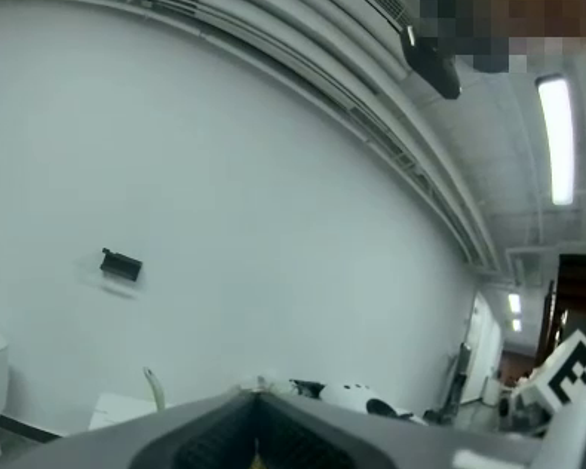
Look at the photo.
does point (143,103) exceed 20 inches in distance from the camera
Yes.
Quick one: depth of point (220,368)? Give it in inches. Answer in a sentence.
Seen from the camera, point (220,368) lies at a depth of 39.7 inches.
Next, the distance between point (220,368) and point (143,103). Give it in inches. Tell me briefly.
The straight-line distance between point (220,368) and point (143,103) is 60.1 inches.
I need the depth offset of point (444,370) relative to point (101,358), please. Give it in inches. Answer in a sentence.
The depth of point (444,370) minus the depth of point (101,358) comes out to 79.2 inches.
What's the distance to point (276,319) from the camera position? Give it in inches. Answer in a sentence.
In this image, the depth of point (276,319) is roughly 48.9 inches.
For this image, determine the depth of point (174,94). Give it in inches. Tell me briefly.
In camera coordinates, point (174,94) has a depth of 43.5 inches.
